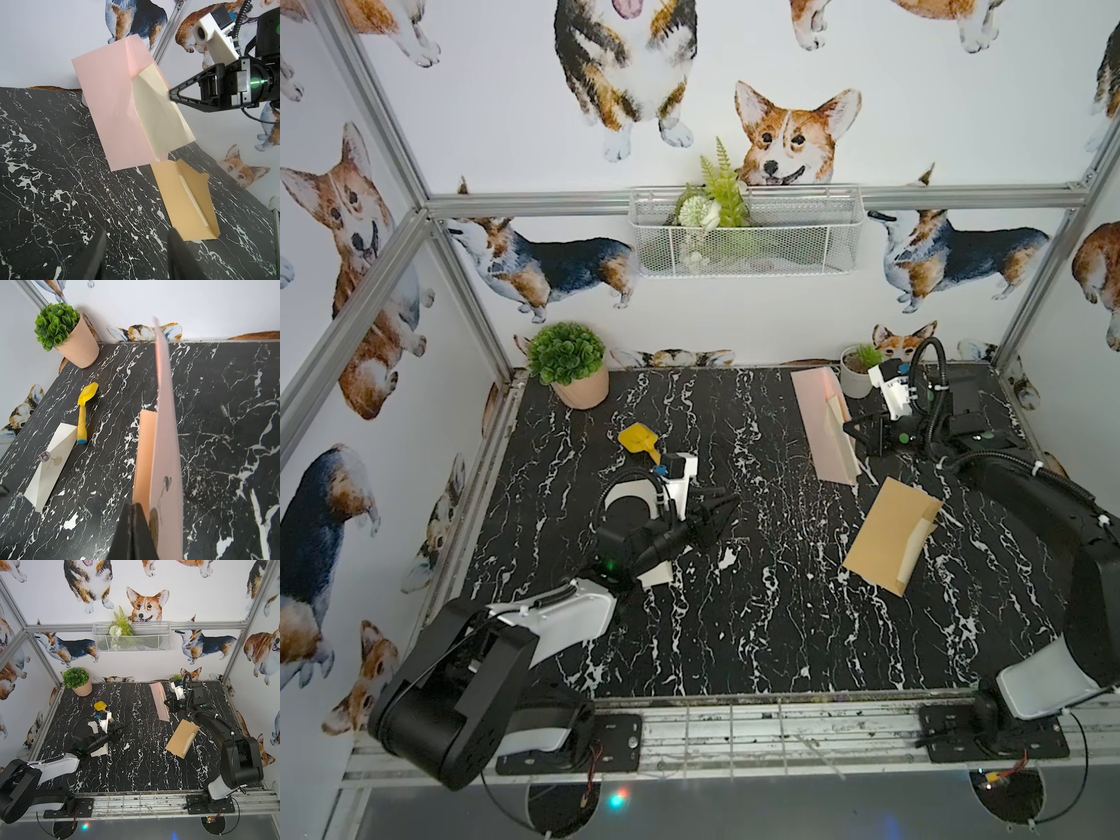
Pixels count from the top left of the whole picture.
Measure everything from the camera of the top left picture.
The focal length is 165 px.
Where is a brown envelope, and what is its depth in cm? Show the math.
Position in the image: (185, 201)
Endpoints: (176, 161), (204, 239)
Size in the image = √((204 − 176)² + (239 − 161)²) = 83 px
Physical size ≈ 20.6 cm
Depth = focal length × physical size / size in the image = 165 × 20.6 / 83 = 41.0 cm
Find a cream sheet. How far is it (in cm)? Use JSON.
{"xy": [158, 112], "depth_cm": 25.8}
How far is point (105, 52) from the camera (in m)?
0.258
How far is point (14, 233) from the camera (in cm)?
20.7
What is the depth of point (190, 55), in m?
0.691
